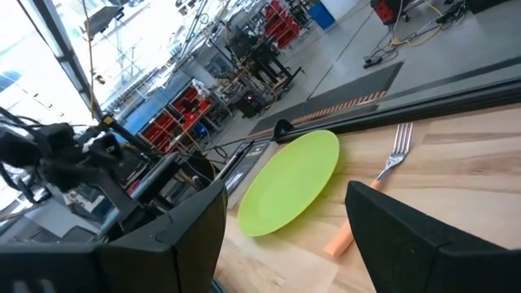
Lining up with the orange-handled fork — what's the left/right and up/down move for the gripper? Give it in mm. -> 71 mm to the right, then 153 mm down.
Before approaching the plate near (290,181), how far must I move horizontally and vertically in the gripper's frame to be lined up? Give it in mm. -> 38 mm to the right, then 188 mm down.
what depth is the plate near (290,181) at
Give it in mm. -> 523 mm.
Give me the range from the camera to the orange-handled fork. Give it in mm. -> 298 mm.
